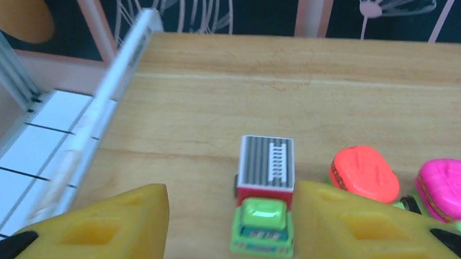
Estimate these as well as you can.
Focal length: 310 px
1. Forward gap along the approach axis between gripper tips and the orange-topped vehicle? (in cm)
4.2 centimeters.
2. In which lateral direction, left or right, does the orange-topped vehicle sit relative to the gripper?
Right.
